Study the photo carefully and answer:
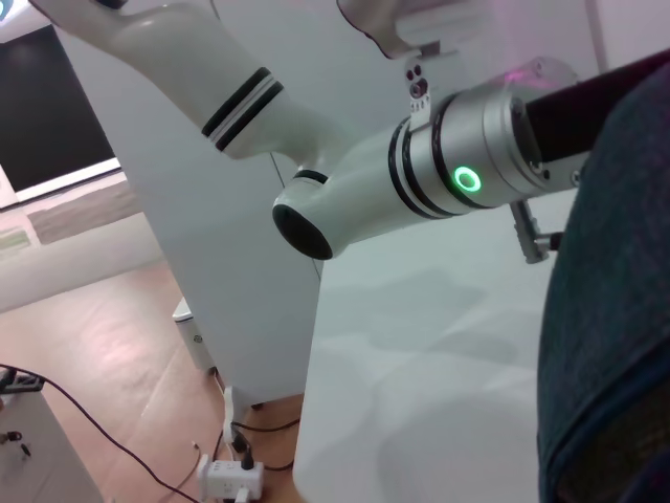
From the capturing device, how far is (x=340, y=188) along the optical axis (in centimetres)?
35.7

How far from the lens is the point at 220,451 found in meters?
1.73

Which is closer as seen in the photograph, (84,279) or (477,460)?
(477,460)

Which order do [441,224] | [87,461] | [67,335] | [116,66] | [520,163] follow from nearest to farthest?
[520,163] < [441,224] < [116,66] < [87,461] < [67,335]

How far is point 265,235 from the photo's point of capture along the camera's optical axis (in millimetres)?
1579

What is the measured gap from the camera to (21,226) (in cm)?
479.0

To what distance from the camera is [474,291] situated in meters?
0.52

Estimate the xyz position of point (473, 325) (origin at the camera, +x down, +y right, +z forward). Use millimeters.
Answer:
(53, 98, 473)

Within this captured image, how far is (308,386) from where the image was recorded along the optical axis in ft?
1.52

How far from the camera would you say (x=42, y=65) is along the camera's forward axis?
4.52 meters

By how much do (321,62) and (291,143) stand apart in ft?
3.46

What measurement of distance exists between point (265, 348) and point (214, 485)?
0.38 m

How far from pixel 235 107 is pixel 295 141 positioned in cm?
4.1

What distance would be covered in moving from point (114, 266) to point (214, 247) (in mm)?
2219

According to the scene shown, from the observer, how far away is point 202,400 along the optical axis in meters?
2.00

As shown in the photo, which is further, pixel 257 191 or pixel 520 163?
pixel 257 191

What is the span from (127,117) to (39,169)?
3841 millimetres

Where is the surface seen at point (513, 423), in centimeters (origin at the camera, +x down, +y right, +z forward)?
(9.6, 9.7, 36.1)

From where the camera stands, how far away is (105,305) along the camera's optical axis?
10.346ft

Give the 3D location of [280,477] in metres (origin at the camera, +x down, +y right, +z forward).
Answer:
(0.533, -0.149, 1.520)

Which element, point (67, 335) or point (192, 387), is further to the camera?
point (67, 335)

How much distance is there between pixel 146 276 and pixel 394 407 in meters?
3.18

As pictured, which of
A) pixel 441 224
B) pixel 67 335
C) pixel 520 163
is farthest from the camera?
pixel 67 335
